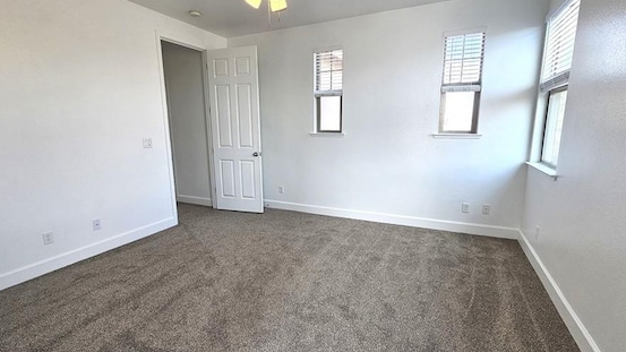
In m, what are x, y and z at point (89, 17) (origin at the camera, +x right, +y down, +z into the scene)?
(-2.11, -1.50, 2.76)

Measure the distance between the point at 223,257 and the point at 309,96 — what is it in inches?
93.5

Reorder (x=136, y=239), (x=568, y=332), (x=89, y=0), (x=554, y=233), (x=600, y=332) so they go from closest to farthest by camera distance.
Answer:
(x=600, y=332)
(x=568, y=332)
(x=554, y=233)
(x=89, y=0)
(x=136, y=239)

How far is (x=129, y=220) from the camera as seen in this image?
3265mm

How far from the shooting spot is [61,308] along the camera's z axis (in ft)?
6.88

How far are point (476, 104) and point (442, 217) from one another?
1.35m

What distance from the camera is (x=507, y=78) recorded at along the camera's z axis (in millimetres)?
3084

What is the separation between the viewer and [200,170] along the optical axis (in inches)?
186

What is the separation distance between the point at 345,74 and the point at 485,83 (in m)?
1.56

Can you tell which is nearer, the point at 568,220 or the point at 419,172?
the point at 568,220

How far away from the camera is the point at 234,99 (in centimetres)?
417

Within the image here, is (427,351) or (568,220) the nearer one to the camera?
(427,351)

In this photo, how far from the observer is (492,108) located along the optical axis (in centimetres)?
318

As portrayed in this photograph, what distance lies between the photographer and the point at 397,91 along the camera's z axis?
11.7 ft

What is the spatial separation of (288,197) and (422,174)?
1950mm

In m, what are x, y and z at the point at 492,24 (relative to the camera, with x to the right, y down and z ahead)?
(1.84, -1.55, 3.08)

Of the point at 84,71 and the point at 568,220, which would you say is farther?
the point at 84,71

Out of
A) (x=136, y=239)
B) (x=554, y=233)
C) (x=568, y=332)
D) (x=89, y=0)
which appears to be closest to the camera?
(x=568, y=332)

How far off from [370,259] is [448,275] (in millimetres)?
682

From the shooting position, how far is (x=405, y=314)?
2050 mm

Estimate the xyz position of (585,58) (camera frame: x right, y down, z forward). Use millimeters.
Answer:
(1744, -753, 1938)

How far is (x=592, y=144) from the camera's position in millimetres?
1772

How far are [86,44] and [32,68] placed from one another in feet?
1.74
